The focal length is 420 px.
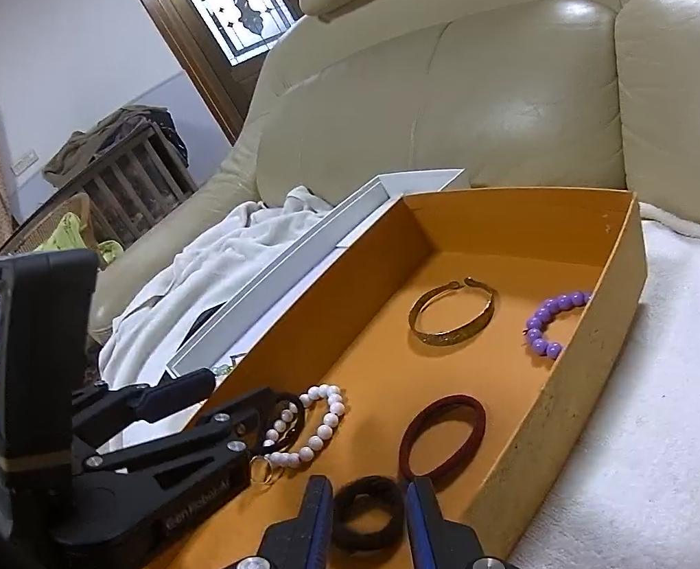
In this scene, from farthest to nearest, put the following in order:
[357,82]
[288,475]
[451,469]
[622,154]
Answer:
[357,82], [622,154], [288,475], [451,469]

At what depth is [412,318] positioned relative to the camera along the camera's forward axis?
0.301m

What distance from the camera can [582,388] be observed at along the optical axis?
16.5 centimetres

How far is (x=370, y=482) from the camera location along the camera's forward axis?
0.664 feet

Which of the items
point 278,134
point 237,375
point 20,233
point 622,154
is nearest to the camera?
point 237,375

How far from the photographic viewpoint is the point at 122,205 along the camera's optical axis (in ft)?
5.980

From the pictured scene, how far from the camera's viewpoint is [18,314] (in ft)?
0.289

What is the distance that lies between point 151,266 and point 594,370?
0.822 metres

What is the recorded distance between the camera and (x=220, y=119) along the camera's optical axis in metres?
2.678

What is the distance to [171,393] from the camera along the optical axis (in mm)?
215

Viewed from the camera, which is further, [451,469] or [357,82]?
[357,82]

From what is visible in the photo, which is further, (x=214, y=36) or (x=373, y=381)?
(x=214, y=36)

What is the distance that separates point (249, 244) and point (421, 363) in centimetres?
42.3

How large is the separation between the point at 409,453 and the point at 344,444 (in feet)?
0.164

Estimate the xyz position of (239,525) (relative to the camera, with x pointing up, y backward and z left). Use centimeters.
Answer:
(-15.5, -23.9, 7.6)

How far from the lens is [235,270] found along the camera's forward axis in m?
0.601

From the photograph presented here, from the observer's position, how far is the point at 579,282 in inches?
9.92

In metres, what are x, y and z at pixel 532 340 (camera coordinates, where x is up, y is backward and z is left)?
(-0.029, -0.227, -0.105)

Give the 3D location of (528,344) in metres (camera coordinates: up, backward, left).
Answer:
(-0.033, -0.234, -0.106)

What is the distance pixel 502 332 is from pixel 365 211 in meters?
0.298

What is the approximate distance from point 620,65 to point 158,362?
0.642 meters

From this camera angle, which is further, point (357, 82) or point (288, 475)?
point (357, 82)

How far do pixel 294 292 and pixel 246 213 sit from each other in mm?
446
